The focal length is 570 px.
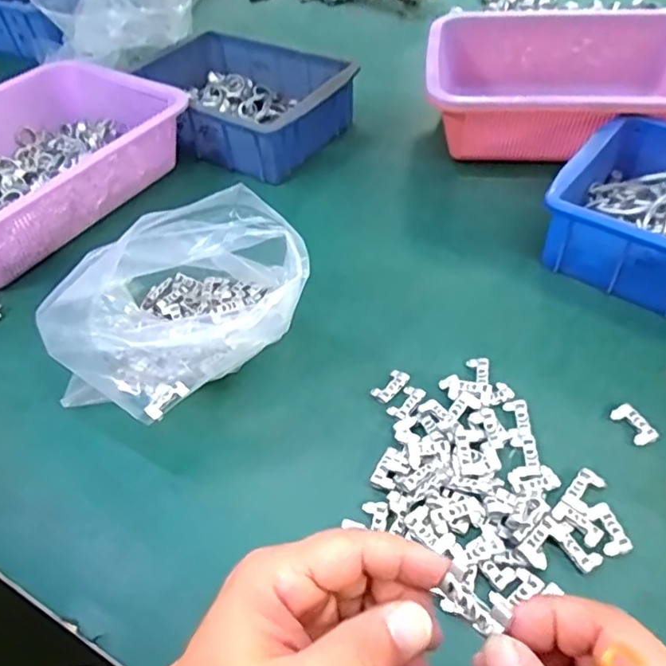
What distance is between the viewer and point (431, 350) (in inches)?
17.68

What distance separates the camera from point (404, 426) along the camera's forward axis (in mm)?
398

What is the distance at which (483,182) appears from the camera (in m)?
0.607

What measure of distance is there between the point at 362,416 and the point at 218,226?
17.1 cm

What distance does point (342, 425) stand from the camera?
16.09 inches

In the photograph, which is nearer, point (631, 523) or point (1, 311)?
point (631, 523)

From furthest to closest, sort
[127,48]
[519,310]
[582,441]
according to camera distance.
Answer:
[127,48] → [519,310] → [582,441]

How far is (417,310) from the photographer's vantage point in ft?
1.572

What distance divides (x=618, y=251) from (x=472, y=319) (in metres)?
0.125

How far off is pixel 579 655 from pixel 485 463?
0.621ft

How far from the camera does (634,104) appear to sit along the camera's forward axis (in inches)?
20.97

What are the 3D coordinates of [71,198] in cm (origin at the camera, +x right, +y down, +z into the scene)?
(-24.8, -12.7, 53.7)

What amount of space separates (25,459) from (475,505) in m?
0.314

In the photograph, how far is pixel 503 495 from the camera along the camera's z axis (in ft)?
1.182

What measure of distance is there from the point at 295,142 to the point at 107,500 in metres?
0.405

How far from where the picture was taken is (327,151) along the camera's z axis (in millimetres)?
659

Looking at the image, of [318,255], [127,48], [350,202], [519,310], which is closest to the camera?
[519,310]

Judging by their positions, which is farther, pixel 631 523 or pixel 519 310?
pixel 519 310

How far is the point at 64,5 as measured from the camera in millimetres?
781

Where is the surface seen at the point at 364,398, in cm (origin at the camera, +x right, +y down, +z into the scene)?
(2.3, 4.9, 42.2)

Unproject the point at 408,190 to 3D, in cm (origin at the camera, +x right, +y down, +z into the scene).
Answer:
(7.9, -15.0, 59.5)

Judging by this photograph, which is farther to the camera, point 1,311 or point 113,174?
point 113,174

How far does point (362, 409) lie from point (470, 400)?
7.8 centimetres
